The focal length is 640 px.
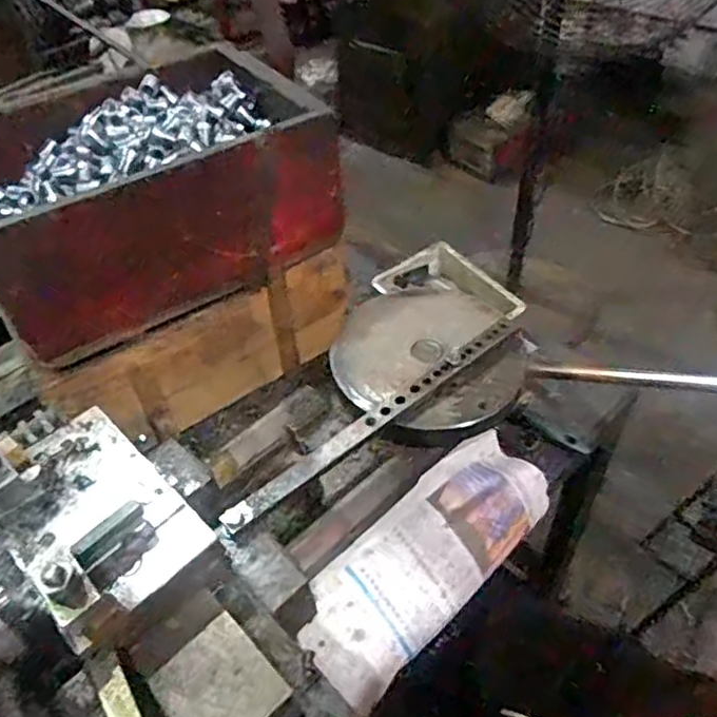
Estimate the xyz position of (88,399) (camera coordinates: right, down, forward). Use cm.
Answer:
(-28.1, 4.2, 66.2)

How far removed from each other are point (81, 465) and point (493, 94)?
7.546ft

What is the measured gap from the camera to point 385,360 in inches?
25.02

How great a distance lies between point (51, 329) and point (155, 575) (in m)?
0.276

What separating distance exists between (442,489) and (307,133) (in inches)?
14.79

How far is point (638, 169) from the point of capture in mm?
2333

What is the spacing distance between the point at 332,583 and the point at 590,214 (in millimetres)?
2010

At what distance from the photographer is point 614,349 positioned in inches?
73.90

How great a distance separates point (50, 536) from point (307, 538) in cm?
19.3

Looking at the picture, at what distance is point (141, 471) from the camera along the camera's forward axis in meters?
0.494

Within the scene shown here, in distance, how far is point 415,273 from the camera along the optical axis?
2.950 ft

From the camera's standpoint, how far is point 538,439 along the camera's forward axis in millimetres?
721

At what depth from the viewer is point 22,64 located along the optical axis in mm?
1143

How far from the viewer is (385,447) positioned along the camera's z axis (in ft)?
1.968

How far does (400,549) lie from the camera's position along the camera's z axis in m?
0.613

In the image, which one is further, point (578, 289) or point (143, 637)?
point (578, 289)

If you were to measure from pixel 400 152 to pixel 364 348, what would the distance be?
232.9 cm

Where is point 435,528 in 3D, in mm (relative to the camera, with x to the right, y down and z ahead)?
(76, 167, 626)

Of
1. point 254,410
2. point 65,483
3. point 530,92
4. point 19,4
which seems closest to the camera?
point 65,483

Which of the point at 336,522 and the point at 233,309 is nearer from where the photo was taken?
the point at 336,522

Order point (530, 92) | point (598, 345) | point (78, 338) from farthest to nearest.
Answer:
point (530, 92)
point (598, 345)
point (78, 338)

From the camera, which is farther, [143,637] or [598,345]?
[598,345]

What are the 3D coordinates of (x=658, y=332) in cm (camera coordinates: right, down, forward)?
(86.0, -7.4, 185.4)
